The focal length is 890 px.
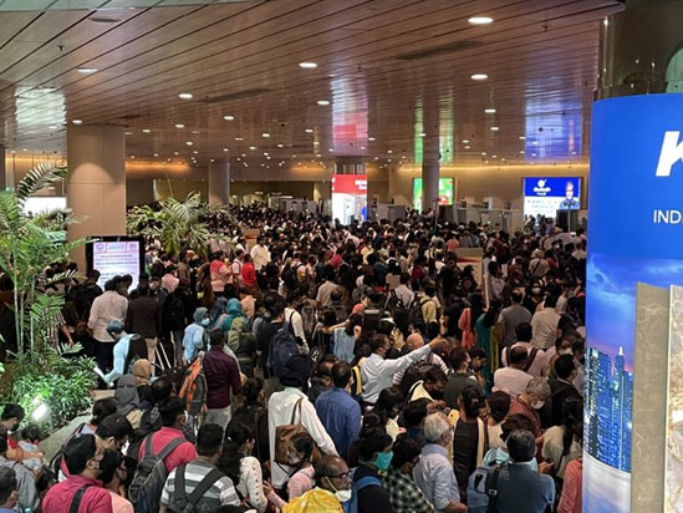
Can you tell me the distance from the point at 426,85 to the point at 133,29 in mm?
5078

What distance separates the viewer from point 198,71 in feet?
37.8

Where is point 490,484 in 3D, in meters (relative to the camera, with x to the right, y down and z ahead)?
(0.87, 1.32, 5.14)

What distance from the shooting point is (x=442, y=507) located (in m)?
5.44

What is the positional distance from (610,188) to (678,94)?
0.52 metres

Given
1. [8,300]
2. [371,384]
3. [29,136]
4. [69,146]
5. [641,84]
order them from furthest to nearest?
[29,136], [69,146], [8,300], [371,384], [641,84]

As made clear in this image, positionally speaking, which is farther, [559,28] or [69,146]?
[69,146]

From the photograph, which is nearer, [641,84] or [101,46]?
[641,84]

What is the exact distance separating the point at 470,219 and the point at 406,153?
5.36 meters

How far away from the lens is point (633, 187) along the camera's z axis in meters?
4.04

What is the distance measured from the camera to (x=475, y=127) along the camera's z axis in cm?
2009

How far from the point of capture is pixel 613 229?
4.16 metres

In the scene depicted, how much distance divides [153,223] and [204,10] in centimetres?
1414

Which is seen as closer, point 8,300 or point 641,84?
point 641,84

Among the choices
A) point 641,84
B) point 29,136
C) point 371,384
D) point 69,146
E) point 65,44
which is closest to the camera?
point 641,84

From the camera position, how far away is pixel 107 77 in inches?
473

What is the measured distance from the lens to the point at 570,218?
31596mm

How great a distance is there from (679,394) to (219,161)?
145 feet

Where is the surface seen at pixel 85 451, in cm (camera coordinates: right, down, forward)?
(-139, 105, 480)

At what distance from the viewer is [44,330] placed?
10045 mm

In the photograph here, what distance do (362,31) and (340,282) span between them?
638 cm

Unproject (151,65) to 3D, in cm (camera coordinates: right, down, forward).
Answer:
(-233, -234, 1087)

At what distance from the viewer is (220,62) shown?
10.6 m
